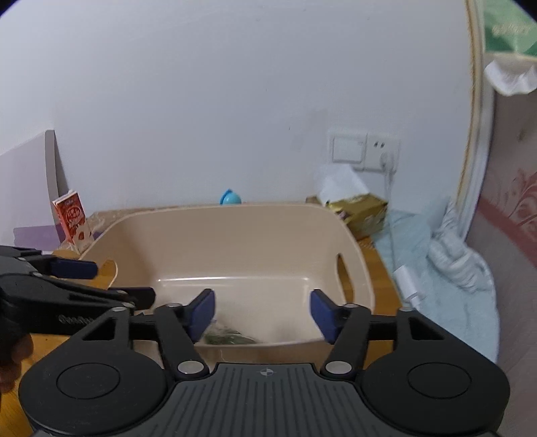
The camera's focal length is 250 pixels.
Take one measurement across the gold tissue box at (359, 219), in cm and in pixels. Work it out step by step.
Actual size ≈ 8.2 cm
Opposite edges: (354, 196), (364, 239)
Size in pixels = sqrt((364 - 354)^2 + (239 - 196)^2) = 44 px
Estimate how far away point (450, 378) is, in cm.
4.3
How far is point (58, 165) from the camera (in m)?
0.57
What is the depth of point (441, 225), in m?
0.56
